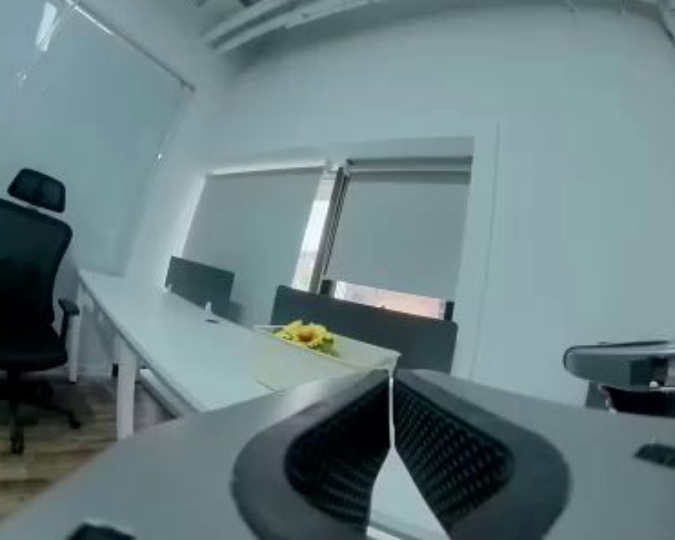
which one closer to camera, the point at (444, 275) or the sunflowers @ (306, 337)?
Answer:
The sunflowers @ (306, 337).
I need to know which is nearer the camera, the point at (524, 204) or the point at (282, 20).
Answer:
The point at (524, 204).
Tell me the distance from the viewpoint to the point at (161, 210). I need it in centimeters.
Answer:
196 cm.
